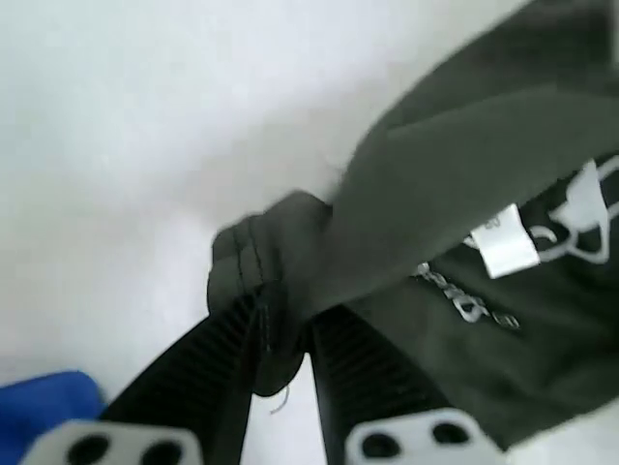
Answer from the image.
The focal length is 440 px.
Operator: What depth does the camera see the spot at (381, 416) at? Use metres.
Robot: 0.082
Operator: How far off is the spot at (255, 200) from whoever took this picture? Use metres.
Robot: 0.241
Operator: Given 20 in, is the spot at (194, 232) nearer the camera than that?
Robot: Yes.
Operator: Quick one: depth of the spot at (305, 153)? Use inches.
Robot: 9.2
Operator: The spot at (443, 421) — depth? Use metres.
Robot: 0.076
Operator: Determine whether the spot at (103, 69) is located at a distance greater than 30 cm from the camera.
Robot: No.
